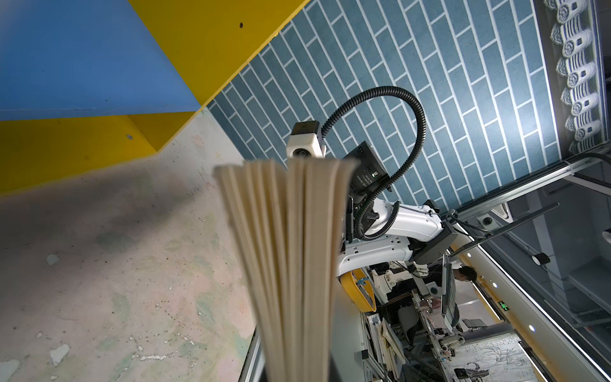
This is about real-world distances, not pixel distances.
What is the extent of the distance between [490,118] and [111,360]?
0.958 metres

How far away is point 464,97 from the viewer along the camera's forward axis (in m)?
0.614

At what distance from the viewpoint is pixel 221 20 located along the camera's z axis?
1.028ft

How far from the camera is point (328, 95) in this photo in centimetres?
66.3

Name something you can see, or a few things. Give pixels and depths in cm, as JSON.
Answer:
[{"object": "green LED", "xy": [375, 174], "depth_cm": 29.3}]

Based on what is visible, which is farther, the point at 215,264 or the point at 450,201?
the point at 450,201

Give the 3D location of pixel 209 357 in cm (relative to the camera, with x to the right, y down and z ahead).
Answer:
(-13.7, 21.7, 33.6)

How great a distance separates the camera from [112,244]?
29.7 centimetres

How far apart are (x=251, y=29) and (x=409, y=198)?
69.6cm

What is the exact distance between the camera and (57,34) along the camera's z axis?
20.9 centimetres

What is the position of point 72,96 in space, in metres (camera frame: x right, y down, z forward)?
(-0.203, -0.096, 0.194)

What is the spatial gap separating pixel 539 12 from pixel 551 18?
31mm

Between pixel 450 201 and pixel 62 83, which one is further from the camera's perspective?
pixel 450 201

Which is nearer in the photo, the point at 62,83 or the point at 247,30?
the point at 62,83

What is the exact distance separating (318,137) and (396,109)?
55.7cm

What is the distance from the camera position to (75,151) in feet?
0.987

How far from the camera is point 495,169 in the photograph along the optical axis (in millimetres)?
688

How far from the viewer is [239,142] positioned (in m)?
0.771
